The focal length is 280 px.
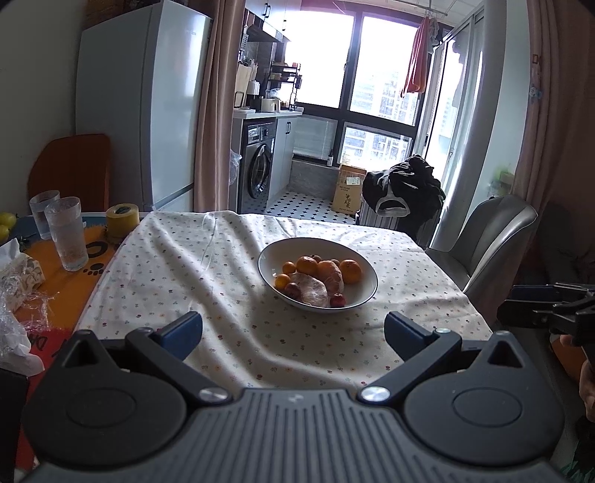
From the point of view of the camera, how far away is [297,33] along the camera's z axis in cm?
223.3

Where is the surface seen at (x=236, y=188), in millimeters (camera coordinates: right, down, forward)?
(-385, -397, 1799)

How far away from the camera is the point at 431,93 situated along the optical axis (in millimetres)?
1930

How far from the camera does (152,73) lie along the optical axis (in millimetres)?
755

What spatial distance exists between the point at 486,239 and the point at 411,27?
2354 millimetres

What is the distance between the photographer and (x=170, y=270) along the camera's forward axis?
45.0 cm

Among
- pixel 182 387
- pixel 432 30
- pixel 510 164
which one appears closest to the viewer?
pixel 182 387

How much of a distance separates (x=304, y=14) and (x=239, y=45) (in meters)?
1.801

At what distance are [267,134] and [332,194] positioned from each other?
3.640 feet

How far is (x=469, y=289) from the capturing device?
984 millimetres

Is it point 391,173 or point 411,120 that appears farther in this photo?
point 411,120

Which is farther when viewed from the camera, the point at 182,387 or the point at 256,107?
the point at 256,107

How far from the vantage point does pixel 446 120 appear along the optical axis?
1758mm

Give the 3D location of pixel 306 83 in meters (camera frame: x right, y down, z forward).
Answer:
(0.135, -1.746, 2.578)

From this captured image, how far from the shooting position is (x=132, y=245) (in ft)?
1.573

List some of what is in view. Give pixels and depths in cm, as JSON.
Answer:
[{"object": "flowered tablecloth", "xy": [178, 268], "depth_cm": 45.4}]

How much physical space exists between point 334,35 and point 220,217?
268.7 cm

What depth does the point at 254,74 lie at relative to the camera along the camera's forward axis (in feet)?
7.504
